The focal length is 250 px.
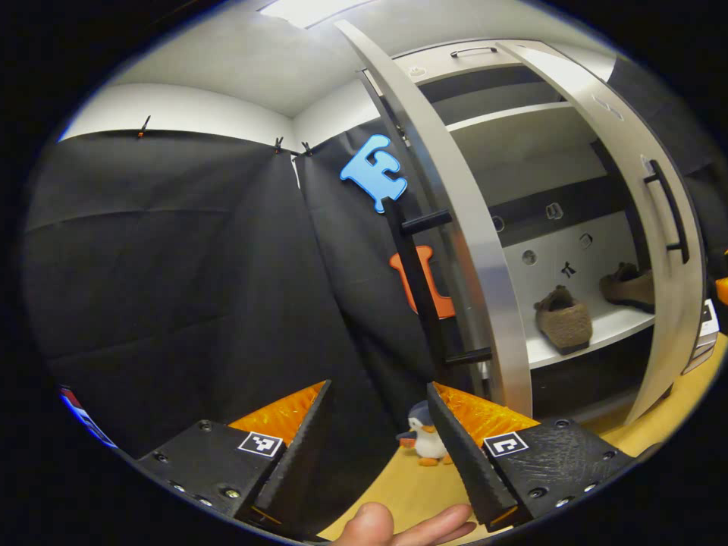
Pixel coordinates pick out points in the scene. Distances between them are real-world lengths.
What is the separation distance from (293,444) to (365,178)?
97.8cm

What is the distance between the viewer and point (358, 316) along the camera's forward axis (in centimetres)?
93.2

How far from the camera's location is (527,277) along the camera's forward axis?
1.711 ft

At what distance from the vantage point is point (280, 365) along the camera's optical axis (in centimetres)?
63.7

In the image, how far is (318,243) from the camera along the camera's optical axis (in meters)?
0.937

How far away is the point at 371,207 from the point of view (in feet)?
3.093

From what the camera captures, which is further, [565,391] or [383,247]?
[383,247]

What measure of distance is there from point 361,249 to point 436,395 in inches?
32.88

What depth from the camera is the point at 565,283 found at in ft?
1.528

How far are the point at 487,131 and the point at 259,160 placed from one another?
0.807m

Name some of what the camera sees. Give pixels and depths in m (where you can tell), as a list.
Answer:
- white shelf [609,326]
- wooden floor [408,493]
- small toy penguin [427,444]: 0.422 m
- shoe cabinet [514,114]: 0.259 m

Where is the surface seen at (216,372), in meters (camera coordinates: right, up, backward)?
(-0.384, -0.281, -0.485)

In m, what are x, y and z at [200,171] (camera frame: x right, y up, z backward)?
(-0.530, 0.359, -0.577)

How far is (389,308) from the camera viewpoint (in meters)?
0.906

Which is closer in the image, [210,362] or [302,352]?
[210,362]

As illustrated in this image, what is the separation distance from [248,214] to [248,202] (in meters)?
0.057

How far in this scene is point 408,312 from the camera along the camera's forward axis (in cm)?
89.0

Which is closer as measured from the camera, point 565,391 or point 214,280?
point 565,391
